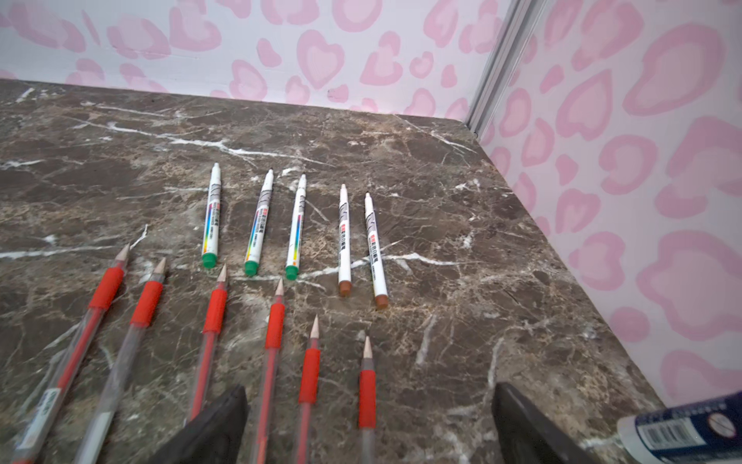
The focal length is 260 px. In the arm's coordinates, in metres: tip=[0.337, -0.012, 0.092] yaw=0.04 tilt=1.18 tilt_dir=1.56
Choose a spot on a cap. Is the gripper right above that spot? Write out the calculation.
Cap: pixel (251, 266)
Going straight down, the gripper lands at: (349, 418)
Error right in the image ≈ -0.083 m
Error up in the image ≈ 0.094 m
Image right, in the arm's axes = (cos(yaw), sin(yaw)) = (cos(0.04), sin(0.04)) = (0.999, 0.040)
Image up, in the arm's axes = (-sin(yaw), cos(yaw)) = (-0.040, 0.999)
Move = error right × image right + error up × image up = -0.083 × (0.999, 0.040) + 0.094 × (-0.040, 0.999) = (-0.087, 0.091) m
Goal = tip + move = (0.337, -0.012) + (-0.087, 0.091) = (0.250, 0.079) m
Length of the move = √((-0.087)² + 0.091²) = 0.126 m
Lined up (within 0.02 m)? 0.126 ≥ 0.02, so no
